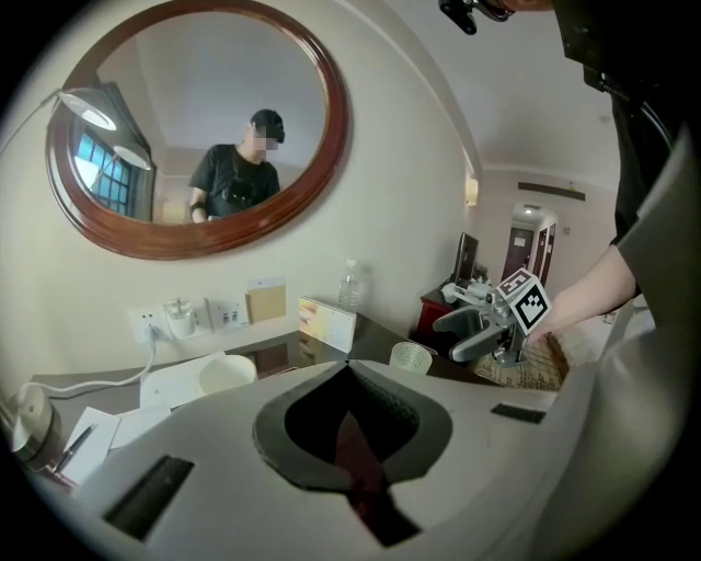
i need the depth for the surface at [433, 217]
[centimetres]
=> ~101.1 centimetres
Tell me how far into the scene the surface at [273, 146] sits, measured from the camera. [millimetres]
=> ~314 millimetres
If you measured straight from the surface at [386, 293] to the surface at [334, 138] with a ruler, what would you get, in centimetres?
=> ~66.3 centimetres
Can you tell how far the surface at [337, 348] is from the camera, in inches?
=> ~16.7 inches
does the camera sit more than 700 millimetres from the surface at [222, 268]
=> no
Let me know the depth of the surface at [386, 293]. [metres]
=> ~0.793 metres
